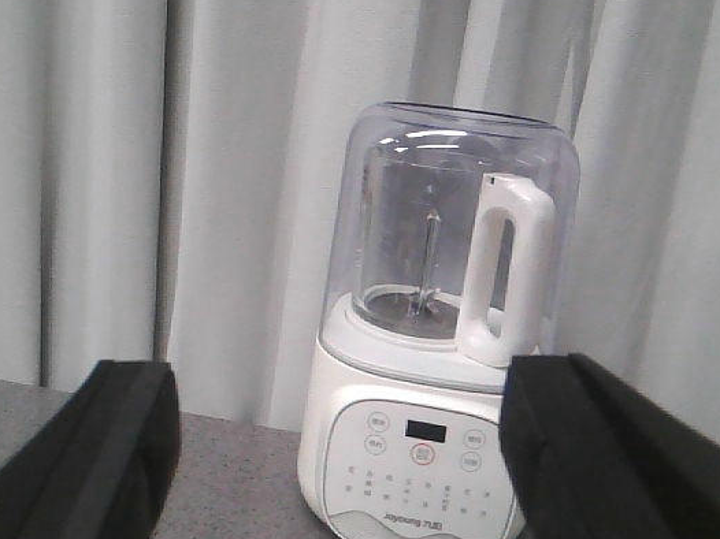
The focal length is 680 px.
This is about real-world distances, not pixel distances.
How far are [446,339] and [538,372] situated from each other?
1.549ft

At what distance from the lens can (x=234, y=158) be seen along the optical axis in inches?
26.99

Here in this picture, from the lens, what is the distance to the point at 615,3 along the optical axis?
0.616 meters

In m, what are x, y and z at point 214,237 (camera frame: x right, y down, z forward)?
(-0.152, -0.034, 0.704)

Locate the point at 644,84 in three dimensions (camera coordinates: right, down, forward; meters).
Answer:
(0.267, -0.175, 0.638)

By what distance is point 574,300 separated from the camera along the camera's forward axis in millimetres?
688

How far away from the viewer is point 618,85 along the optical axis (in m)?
0.633

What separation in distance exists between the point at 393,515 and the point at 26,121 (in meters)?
0.534

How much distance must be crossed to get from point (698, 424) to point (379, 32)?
1.662 ft

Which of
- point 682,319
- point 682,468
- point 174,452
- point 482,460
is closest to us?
point 682,468

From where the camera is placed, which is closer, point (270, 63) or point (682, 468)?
point (682, 468)

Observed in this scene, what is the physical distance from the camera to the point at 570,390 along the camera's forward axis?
0.338ft

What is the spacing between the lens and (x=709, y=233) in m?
0.672

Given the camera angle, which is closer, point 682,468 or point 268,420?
point 682,468

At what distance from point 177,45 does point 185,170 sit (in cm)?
12.8

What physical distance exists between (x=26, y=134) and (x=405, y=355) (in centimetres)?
46.8

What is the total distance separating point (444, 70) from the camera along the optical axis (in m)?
0.665

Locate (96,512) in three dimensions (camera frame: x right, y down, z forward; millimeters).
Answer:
(-29, 27, 76)

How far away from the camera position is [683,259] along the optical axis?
68.4 cm

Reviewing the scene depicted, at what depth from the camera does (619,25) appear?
0.617 meters

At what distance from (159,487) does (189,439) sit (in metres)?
0.643

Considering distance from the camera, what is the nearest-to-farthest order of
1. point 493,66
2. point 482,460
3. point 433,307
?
point 482,460 → point 433,307 → point 493,66
